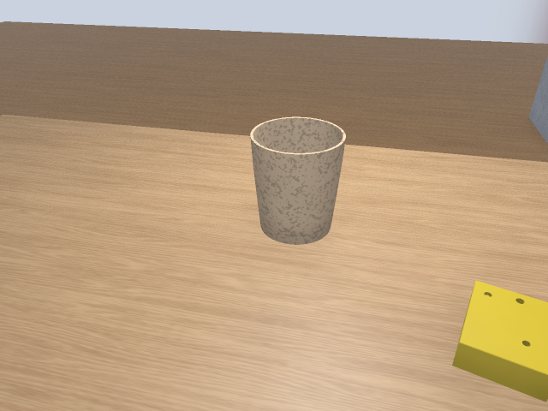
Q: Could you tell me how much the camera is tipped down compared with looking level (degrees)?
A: 32
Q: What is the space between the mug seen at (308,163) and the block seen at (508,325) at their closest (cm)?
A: 16
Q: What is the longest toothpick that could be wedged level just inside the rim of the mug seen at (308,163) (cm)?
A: 9
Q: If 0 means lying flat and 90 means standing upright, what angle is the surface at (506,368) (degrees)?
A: 90
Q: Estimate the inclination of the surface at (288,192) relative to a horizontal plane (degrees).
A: 86
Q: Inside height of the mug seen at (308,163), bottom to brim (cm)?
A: 11
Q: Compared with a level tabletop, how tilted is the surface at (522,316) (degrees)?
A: 0
